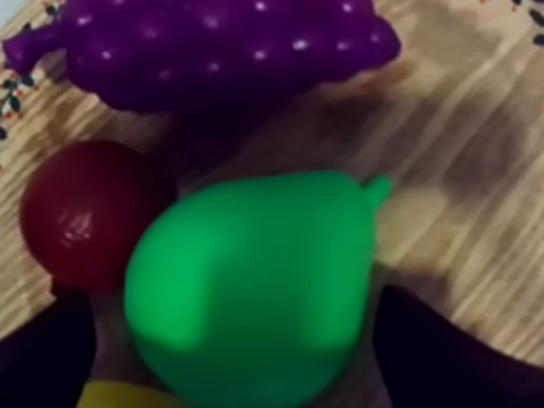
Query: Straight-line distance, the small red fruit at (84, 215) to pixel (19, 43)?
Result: Approx. 6.3 cm.
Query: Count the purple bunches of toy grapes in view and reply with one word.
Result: One
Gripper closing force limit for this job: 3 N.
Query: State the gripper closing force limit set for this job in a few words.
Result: 3 N
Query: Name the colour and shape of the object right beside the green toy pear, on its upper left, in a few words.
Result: A round red object
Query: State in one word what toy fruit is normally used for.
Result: Play
